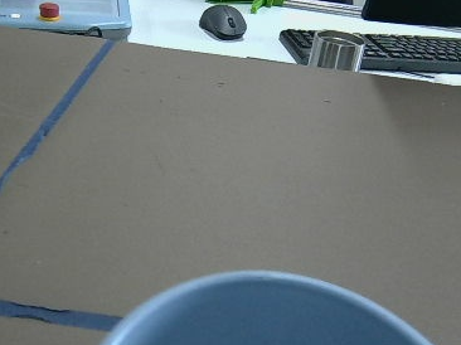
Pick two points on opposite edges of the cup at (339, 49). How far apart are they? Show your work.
Real size ~ 5.5 cm
Edge pixels: (311, 46), (361, 53)
Size in the image = sqrt((361 - 311)**2 + (53 - 46)**2) = 50 px
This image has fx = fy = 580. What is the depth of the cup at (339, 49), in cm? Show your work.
Distance = focal length * real size / size in the image = 580 * 5.5 / 50 = 63.8 cm
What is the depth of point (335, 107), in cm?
53.3
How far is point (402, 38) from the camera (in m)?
1.025
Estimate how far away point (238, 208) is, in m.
0.377
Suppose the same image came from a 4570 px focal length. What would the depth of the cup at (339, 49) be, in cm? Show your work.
Distance = focal length * real size / size in the image = 4570 * 5.5 / 50 = 502.7 cm
